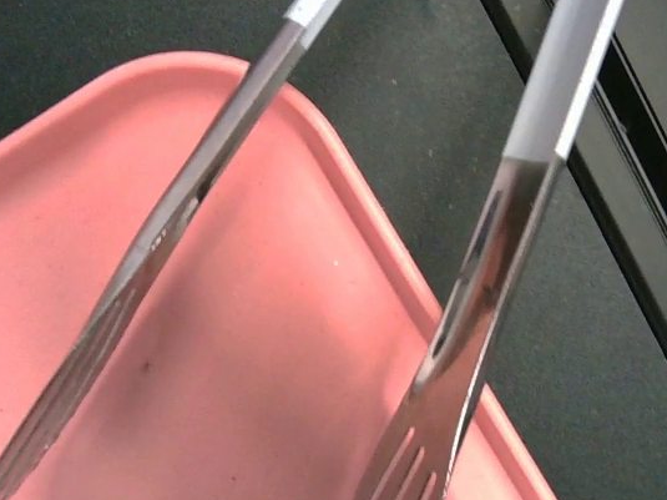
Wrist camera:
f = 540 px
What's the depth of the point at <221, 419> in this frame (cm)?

13.0 cm

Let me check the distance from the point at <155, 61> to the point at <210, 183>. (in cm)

2.7 cm

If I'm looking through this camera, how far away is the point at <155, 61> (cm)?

10.8 cm

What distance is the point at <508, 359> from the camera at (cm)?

12.3 cm

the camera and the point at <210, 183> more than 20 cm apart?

no

